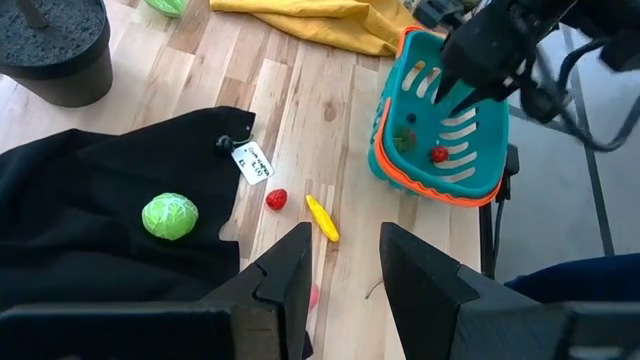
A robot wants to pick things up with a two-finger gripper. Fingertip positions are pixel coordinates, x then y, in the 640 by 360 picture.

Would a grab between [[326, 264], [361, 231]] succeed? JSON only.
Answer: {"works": false, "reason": "misses"}

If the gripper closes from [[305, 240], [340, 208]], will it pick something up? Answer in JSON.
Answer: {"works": true}

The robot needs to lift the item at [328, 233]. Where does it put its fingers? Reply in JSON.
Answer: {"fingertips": [[308, 225], [332, 212]]}

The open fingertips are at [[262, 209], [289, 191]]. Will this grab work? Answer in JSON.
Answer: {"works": true}

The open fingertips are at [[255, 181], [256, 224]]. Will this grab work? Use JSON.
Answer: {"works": false, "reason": "misses"}

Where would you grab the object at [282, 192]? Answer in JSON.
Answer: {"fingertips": [[260, 192], [291, 209]]}

